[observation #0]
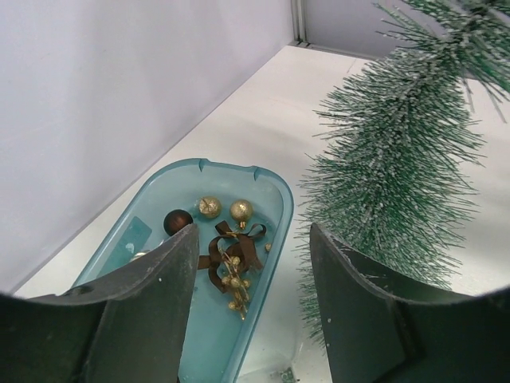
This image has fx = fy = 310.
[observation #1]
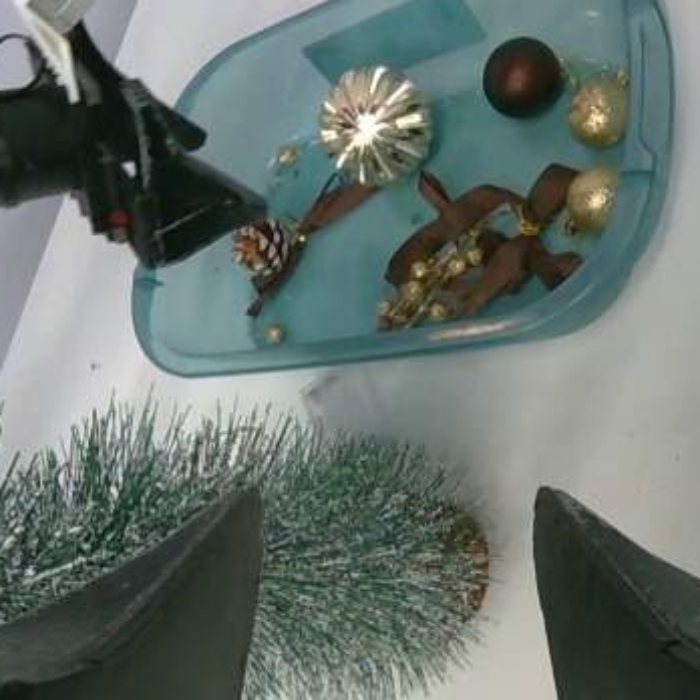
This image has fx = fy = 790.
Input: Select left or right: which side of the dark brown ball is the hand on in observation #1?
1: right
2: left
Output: 2
